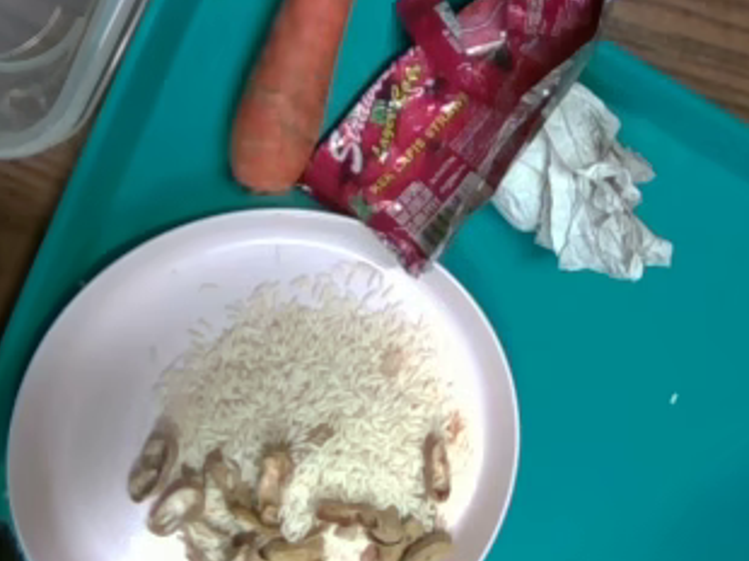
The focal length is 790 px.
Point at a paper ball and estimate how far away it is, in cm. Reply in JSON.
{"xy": [590, 199], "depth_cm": 28.2}
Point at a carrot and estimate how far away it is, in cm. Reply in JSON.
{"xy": [312, 27], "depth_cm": 25.8}
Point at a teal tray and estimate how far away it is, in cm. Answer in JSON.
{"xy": [687, 455], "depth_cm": 35.6}
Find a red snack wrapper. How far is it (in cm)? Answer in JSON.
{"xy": [457, 90], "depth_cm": 28.1}
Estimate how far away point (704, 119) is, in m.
0.320
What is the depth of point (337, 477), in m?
0.295
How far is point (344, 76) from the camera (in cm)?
29.1
